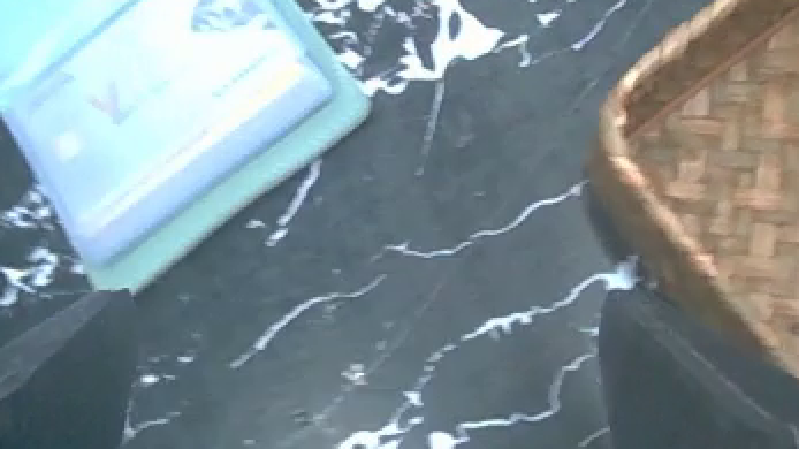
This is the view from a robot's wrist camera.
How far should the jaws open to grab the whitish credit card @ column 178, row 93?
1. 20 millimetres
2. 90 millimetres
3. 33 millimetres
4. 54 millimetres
2. 90 millimetres
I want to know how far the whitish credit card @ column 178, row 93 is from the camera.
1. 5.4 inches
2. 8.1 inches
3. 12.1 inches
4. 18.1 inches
3. 12.1 inches
